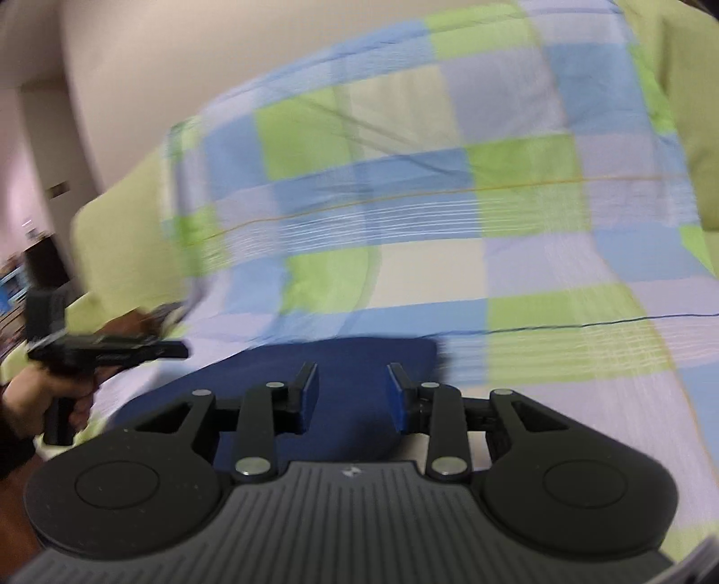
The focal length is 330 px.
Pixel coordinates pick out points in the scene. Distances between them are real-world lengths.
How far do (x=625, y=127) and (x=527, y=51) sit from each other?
0.156 m

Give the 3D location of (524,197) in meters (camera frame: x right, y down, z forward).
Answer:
(0.196, -0.130, 0.361)

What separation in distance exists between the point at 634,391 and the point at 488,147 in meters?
0.329

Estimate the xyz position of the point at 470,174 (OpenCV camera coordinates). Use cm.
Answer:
(14.0, -17.1, 40.2)

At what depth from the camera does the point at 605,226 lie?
0.972 ft

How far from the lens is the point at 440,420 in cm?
8.0

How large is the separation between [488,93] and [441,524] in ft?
1.496

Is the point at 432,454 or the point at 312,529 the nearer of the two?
the point at 312,529

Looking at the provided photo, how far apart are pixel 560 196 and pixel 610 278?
0.362 ft

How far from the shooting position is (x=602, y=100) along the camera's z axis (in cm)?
25.2

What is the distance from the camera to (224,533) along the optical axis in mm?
41

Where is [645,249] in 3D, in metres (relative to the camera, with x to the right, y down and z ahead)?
(0.304, -0.060, 0.265)

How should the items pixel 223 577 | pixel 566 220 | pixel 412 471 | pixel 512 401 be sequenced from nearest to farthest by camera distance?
pixel 223 577
pixel 412 471
pixel 512 401
pixel 566 220

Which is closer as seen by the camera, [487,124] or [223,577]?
[223,577]

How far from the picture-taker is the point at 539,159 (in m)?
0.333

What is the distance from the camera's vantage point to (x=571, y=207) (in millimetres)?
322

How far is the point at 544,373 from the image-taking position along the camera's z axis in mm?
246

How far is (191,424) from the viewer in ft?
0.237

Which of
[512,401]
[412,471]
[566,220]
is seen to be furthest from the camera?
[566,220]

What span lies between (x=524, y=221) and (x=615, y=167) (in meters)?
0.136

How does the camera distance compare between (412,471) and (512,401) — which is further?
(512,401)

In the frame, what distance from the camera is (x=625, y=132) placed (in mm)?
247

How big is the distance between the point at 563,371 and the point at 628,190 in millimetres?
219
